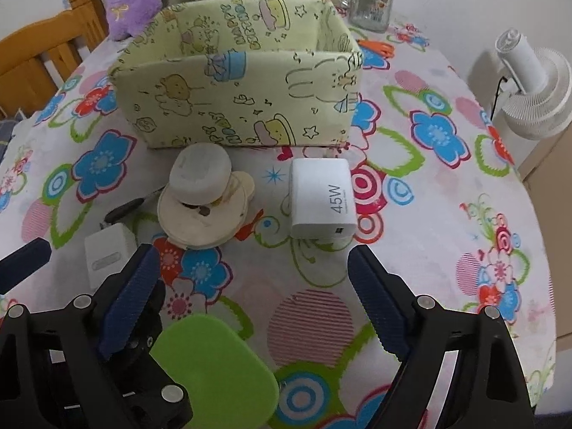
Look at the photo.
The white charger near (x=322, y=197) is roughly 0.045 metres across.
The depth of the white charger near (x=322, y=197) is 0.178 metres.
